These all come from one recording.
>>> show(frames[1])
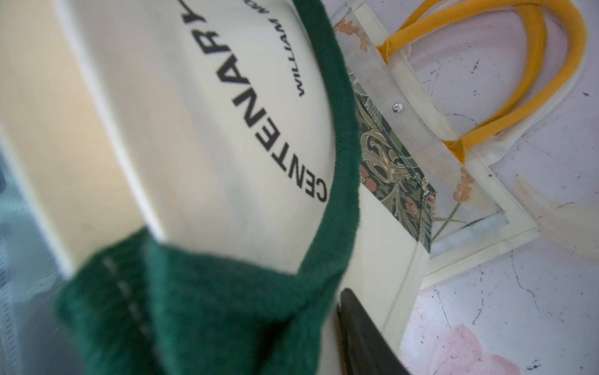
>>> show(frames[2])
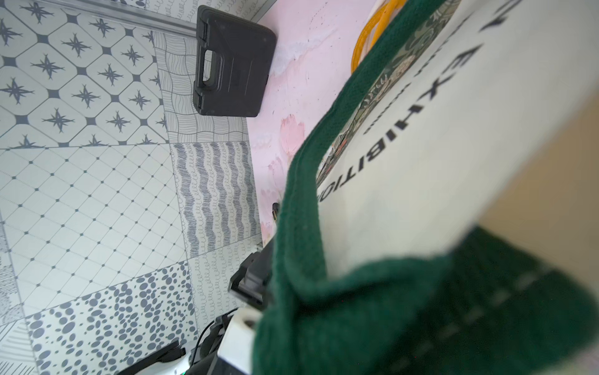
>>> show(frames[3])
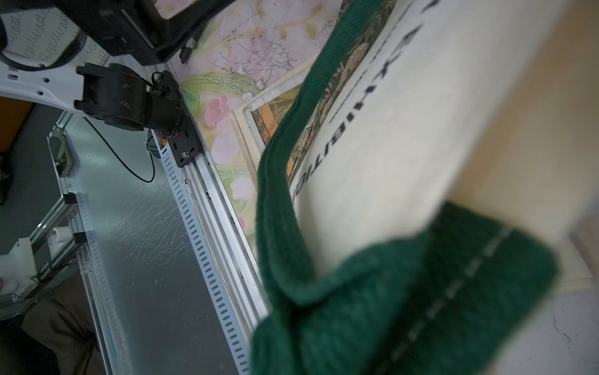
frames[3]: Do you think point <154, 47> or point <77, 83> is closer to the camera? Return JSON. {"estimate": "point <154, 47>"}
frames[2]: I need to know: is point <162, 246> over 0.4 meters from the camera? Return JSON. {"estimate": true}
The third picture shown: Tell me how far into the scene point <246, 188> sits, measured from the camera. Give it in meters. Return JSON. {"estimate_m": 0.379}
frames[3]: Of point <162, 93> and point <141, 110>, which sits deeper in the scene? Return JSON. {"estimate": "point <162, 93>"}
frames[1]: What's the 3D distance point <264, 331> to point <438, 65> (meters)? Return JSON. {"estimate_m": 0.361}
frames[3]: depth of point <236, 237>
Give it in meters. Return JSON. {"estimate_m": 0.388}
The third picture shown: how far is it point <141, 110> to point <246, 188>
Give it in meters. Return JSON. {"estimate_m": 0.215}
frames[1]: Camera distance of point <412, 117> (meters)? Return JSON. {"estimate_m": 0.272}
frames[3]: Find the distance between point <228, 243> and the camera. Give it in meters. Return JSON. {"estimate_m": 0.396}
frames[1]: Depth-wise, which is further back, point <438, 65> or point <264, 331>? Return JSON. {"estimate": "point <438, 65>"}
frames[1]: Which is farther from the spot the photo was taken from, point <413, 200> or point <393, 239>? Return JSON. {"estimate": "point <413, 200>"}
